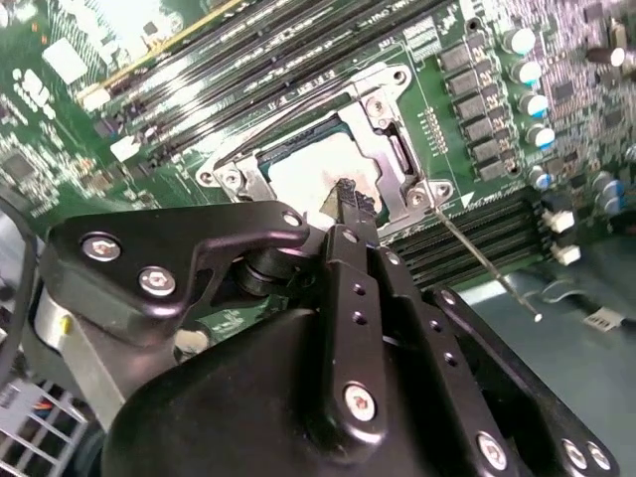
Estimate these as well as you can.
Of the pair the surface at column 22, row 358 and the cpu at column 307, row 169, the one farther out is the surface at column 22, row 358.
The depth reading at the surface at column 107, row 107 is 150 mm.
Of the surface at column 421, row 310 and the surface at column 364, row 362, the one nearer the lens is the surface at column 364, row 362.
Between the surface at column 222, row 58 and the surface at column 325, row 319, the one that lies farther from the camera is the surface at column 222, row 58.
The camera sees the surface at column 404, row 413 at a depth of 73 mm.
